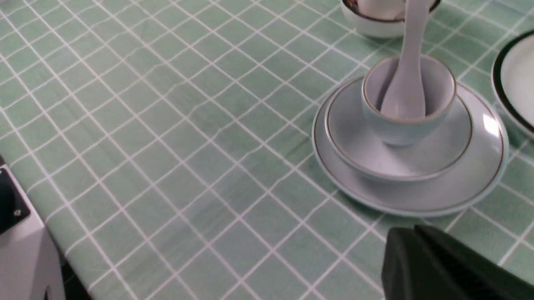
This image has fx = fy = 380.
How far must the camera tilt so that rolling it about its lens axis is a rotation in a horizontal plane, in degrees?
33 deg.

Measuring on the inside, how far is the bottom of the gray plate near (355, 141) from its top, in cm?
3.7 centimetres.

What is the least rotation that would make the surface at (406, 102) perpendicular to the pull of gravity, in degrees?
58 deg.

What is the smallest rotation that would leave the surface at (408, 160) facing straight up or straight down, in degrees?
15 deg.

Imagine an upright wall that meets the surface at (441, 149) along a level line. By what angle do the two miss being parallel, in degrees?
45 deg.

